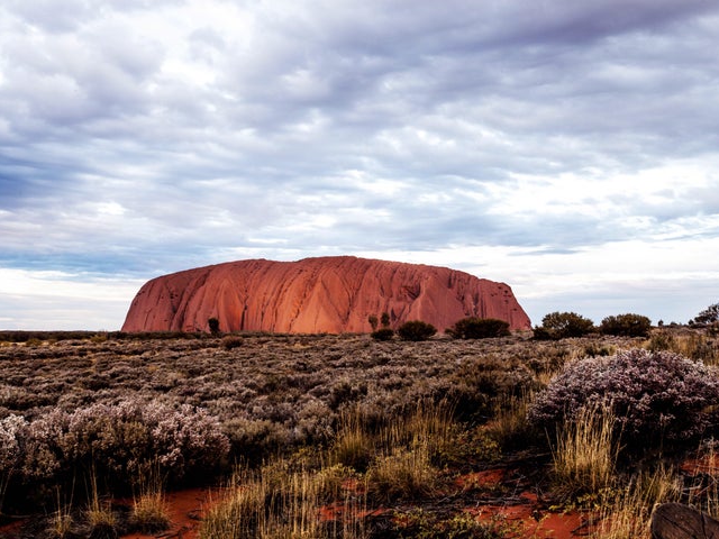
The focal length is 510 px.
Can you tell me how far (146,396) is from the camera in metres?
11.7

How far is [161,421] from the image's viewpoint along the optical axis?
661 centimetres

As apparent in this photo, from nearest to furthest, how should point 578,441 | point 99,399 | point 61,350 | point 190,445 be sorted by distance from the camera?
point 578,441 < point 190,445 < point 99,399 < point 61,350

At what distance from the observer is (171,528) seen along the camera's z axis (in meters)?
5.02

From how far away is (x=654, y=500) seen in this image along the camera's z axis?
14.3ft

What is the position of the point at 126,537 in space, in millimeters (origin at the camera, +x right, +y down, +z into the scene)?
(-2206, 2541, 4813)

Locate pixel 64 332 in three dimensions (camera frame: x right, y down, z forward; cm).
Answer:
(-3675, 797, 6350)

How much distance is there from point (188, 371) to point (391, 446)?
41.6 feet

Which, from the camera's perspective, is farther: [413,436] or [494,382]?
[494,382]

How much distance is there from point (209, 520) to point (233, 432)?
281 cm

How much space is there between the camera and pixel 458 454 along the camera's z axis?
21.7ft

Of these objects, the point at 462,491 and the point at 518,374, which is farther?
the point at 518,374

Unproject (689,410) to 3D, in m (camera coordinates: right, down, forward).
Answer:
(4.04, 1.73, 6.14)

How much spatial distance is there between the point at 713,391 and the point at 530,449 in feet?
7.98

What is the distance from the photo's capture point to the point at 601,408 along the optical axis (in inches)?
246

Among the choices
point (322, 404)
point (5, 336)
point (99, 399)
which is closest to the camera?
point (322, 404)

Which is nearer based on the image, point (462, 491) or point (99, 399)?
point (462, 491)

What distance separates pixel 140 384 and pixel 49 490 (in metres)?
10.1

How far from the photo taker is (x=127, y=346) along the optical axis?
116 feet

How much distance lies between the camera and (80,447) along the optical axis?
6083 millimetres

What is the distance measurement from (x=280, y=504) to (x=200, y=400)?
7.32m

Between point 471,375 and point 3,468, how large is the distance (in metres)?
8.41

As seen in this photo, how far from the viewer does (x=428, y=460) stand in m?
6.11
